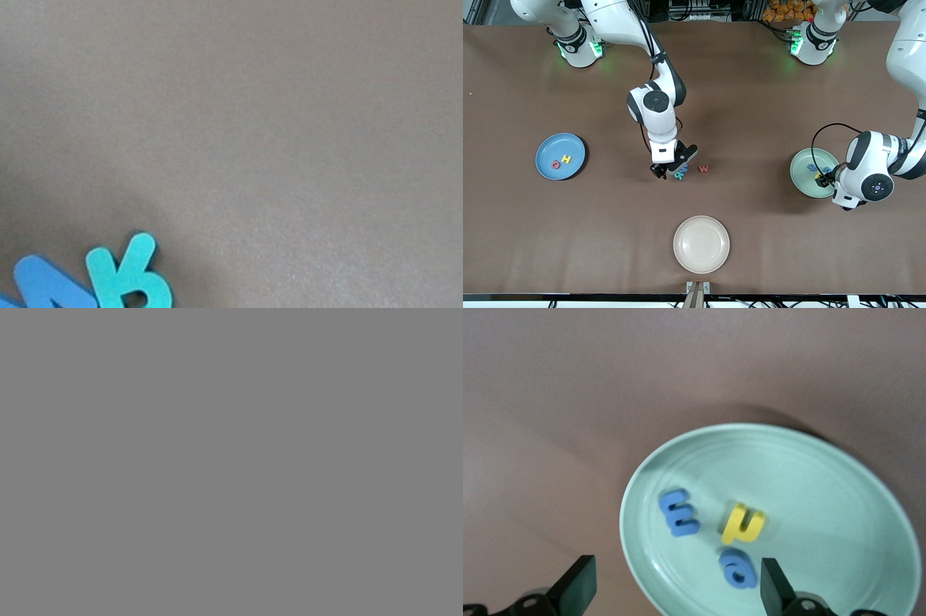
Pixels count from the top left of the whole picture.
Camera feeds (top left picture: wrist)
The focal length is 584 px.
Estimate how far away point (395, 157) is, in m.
0.24
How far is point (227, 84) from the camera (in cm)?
23.2
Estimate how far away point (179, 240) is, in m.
0.22
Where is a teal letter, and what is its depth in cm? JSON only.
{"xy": [131, 287], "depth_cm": 21.1}
